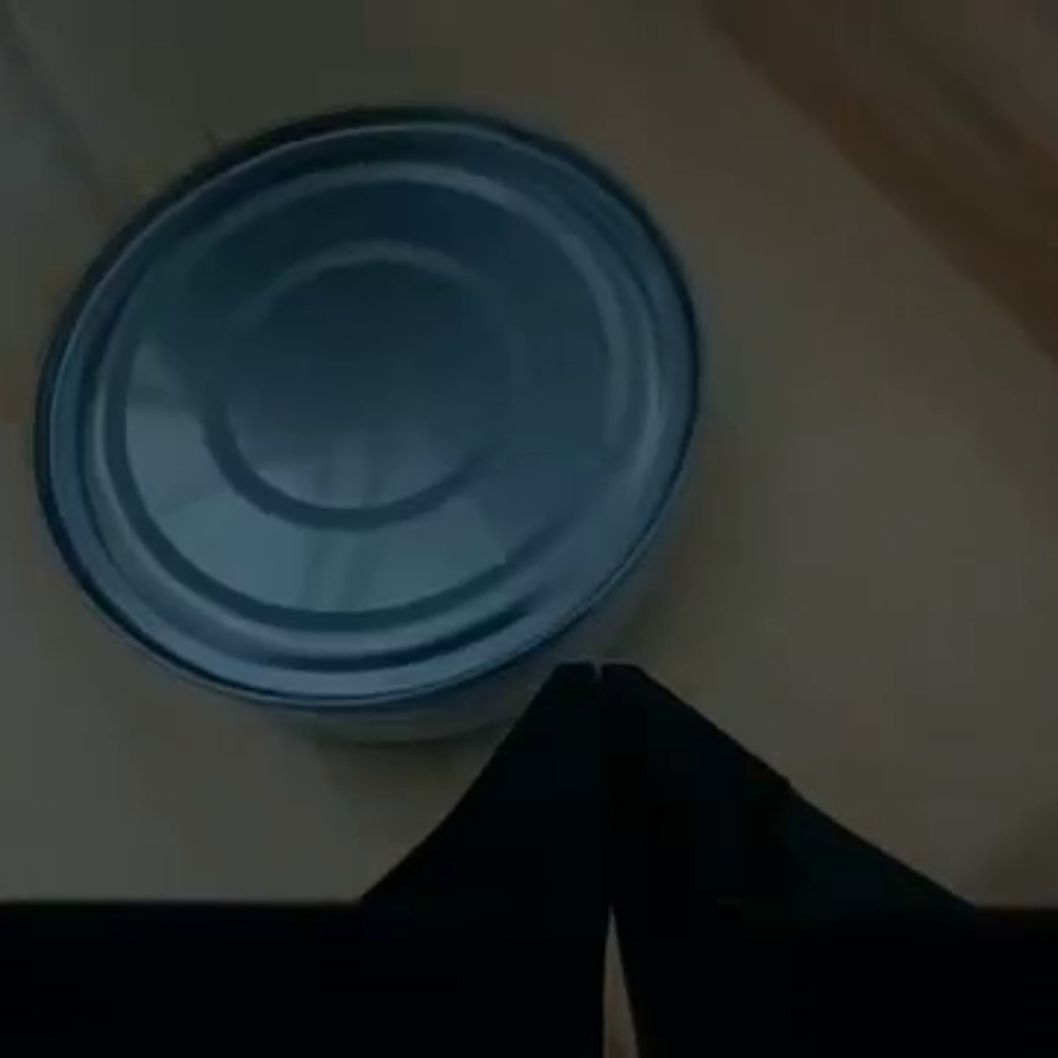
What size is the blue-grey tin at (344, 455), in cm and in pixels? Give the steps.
Real size ≈ 8.0 cm
Edges: (227, 690), (509, 127)
Size in the image = sqrt((509 - 227)^2 + (690 - 127)^2) = 630 px
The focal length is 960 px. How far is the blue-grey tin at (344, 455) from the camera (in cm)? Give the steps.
Depth = focal length * real size / size in the image = 960 * 8.0 / 630 = 12.2 cm
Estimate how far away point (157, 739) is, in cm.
13.8
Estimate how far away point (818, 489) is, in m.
0.142
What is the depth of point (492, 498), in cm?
11.3
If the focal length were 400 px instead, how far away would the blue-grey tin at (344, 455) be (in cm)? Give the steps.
Depth = focal length * real size / size in the image = 400 * 8.0 / 630 = 5.1 cm
